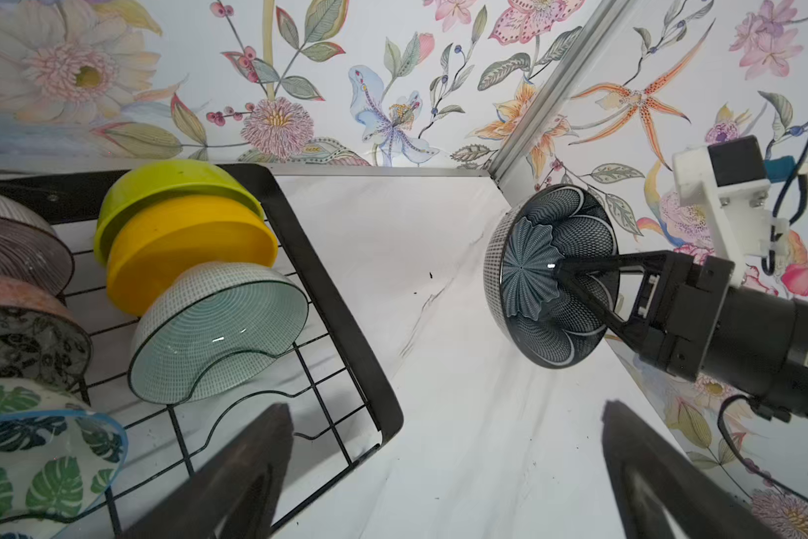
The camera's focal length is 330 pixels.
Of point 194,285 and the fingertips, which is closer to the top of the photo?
point 194,285
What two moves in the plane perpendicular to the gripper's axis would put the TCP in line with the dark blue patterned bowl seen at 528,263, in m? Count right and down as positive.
[0.065, 0.047]
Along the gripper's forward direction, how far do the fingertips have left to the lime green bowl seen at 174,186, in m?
0.170
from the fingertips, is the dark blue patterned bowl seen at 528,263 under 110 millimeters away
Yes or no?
no
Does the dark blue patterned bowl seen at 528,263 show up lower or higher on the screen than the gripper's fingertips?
higher
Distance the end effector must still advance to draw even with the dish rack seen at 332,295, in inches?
7.6
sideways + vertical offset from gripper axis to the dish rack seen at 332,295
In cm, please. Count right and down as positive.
[-10.4, 9.8]
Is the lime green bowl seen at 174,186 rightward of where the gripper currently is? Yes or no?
no
